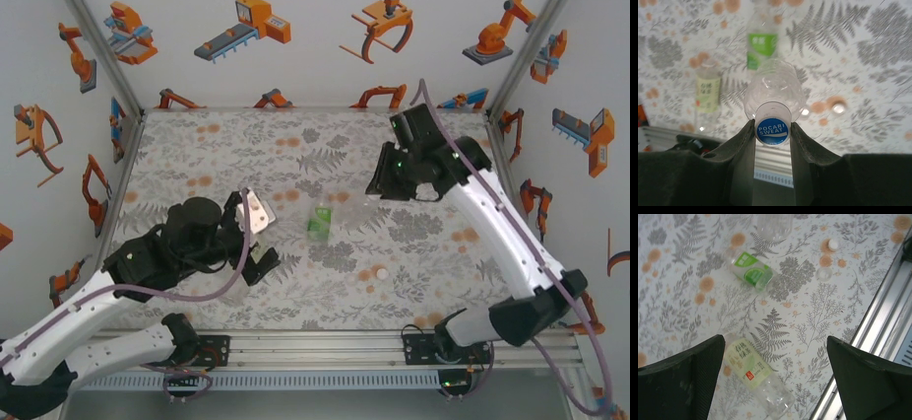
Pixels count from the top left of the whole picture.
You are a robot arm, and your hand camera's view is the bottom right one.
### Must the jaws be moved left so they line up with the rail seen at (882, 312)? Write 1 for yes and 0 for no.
0

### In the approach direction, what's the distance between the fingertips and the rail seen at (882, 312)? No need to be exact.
168 mm

